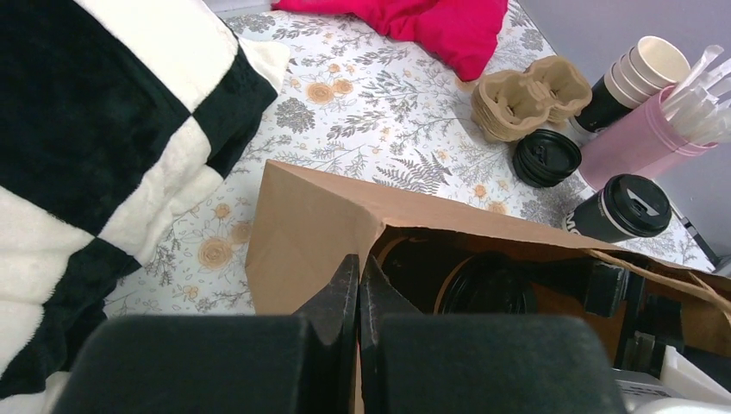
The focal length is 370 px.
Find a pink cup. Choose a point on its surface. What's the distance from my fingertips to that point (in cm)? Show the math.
Where the fingertips would meet: at (361, 257), depth ≈ 14.9 cm
Pink cup: at (640, 147), depth ≈ 53.7 cm
Forward = object depth - fingertip depth = 53.7 - 14.9 = 38.8 cm
Right of the fingertips ≈ 40.3 cm
Down from the fingertips ≈ -11.2 cm
Distance = √(forward² + right² + down²) = √(38.8² + 40.3² + (-11.2)²) = 57.1 cm
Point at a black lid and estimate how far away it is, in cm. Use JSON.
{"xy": [638, 203], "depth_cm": 48.1}
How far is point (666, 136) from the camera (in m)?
0.502
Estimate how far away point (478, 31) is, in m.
0.661
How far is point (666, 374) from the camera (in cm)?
13.9
